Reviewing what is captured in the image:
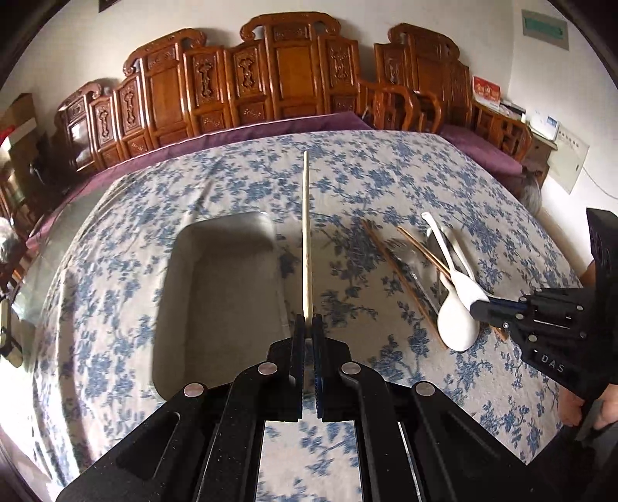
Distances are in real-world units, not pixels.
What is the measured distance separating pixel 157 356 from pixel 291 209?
0.277m

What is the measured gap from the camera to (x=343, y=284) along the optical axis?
0.882 ft

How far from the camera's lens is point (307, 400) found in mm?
187

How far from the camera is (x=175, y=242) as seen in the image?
0.811ft

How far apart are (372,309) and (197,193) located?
380 mm

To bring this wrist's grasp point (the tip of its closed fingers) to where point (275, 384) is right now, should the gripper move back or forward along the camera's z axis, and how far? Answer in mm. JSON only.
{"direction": "back", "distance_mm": 53}

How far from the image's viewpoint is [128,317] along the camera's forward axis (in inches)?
9.53

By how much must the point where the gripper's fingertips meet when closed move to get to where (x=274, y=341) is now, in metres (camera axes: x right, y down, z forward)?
(-0.034, 0.043, 0.096)

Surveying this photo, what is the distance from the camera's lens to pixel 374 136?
22.84 inches

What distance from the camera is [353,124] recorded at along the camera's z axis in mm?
961

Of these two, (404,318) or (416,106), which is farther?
(416,106)

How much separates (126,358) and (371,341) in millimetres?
282

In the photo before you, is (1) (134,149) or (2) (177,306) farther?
(1) (134,149)

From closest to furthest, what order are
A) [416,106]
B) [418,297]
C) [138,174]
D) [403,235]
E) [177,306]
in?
[177,306] → [418,297] → [403,235] → [138,174] → [416,106]

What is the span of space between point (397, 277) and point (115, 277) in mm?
414

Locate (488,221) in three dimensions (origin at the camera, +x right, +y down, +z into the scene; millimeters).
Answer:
(330, -76, 339)

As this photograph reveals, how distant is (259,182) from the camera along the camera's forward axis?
0.422 m

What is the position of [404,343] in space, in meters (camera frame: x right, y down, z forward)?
(0.097, 0.082, 0.218)

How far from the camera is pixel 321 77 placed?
0.960 m

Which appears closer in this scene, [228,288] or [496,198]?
[228,288]

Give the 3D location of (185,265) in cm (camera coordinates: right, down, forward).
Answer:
(-15.1, 0.3, 26.4)

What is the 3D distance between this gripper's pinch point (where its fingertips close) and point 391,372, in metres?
0.126

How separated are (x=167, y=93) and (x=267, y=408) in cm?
145.3

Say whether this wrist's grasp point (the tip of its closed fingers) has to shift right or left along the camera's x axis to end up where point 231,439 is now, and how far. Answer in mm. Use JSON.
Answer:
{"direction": "left", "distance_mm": 20}

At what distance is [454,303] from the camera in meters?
0.216

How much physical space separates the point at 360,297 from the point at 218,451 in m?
0.228

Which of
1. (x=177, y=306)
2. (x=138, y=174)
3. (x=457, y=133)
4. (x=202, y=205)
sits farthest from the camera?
(x=457, y=133)
